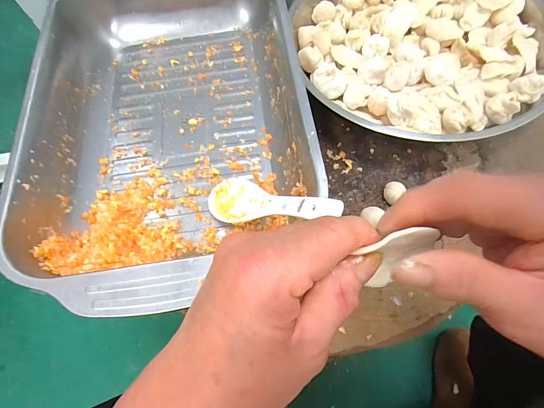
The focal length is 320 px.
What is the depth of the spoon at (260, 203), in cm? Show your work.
Edge pixels: (207, 202), (343, 203)
Actual span across the view ≈ 10.7 cm
Apparent span = √((343 - 207)² + (203 - 202)²) = 136 px
Distance = focal length × actual span / apparent span = 320 × 10.7 / 136 = 25.2 cm
